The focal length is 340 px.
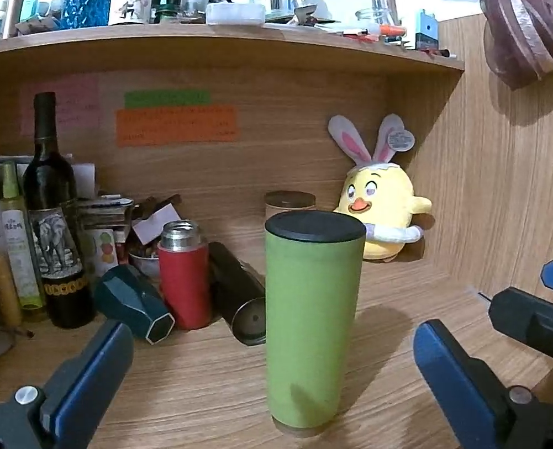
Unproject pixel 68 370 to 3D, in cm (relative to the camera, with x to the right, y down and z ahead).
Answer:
(-5.8, 4.0, 7.5)

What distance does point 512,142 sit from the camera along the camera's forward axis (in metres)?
0.394

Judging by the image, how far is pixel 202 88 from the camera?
0.534 metres

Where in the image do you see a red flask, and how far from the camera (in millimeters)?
[183,279], 373 millimeters

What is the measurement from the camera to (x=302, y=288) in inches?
7.90

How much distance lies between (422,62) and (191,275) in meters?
0.436

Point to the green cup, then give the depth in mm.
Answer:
(310, 323), 208 mm

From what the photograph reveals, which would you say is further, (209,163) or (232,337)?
(209,163)

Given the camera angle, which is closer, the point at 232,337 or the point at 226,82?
the point at 232,337

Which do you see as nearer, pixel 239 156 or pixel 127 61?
pixel 127 61

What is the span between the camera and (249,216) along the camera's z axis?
634 millimetres

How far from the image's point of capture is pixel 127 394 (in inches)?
10.94

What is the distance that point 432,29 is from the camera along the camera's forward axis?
0.475 metres

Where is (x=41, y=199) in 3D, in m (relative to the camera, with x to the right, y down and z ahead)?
(-0.269, -0.029, 0.320)

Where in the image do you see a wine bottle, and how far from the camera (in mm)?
(56, 212), 330 mm

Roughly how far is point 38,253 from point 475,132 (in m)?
0.640

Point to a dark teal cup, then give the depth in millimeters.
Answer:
[133,304], 353 millimeters

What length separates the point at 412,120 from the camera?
595 mm

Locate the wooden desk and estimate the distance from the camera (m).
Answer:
(186, 444), 0.230 m

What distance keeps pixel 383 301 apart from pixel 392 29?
410mm

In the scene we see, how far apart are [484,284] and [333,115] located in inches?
16.36

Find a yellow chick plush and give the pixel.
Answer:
(379, 207)

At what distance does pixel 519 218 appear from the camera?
15.75 inches
